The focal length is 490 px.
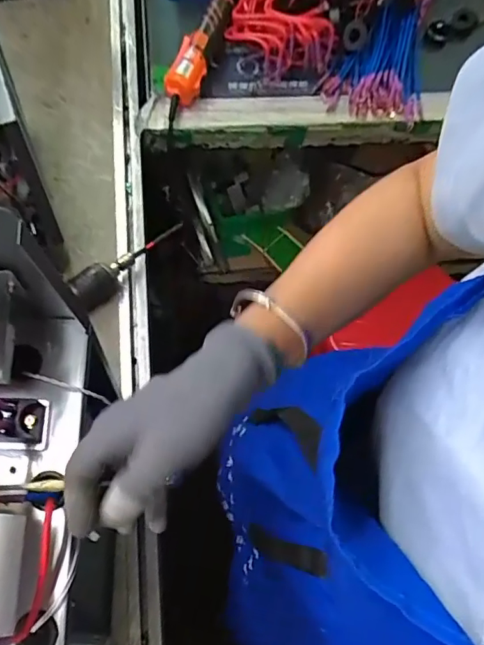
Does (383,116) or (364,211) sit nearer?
(364,211)

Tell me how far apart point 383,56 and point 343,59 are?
0.06 meters

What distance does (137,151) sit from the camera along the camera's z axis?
0.79m

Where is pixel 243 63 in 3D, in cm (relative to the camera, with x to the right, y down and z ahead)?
(-0.9, -36.7, 86.1)

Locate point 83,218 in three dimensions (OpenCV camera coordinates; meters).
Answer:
(-0.232, -0.132, 0.729)

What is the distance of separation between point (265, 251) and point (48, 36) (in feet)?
1.82

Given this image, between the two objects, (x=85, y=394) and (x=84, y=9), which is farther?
(x=84, y=9)

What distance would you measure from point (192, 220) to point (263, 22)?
431mm

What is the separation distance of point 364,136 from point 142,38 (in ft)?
1.24

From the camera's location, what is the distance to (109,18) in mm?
915

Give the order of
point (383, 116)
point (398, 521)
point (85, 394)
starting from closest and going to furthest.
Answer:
point (398, 521)
point (85, 394)
point (383, 116)

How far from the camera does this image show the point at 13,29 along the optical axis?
0.88m

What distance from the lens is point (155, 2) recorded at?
87.6cm

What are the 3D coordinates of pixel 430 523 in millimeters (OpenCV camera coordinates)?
(90, 100, 230)

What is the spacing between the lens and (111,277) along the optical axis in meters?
0.66

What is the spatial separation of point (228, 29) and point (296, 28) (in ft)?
0.33

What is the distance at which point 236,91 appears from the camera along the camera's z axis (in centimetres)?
83.2

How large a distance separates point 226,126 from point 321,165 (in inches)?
16.97

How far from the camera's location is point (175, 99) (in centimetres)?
77.8

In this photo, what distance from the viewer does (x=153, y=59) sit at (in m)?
0.85

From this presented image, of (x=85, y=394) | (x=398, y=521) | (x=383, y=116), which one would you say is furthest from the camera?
(x=383, y=116)

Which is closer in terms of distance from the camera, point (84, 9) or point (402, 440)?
point (402, 440)

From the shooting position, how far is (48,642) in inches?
11.07
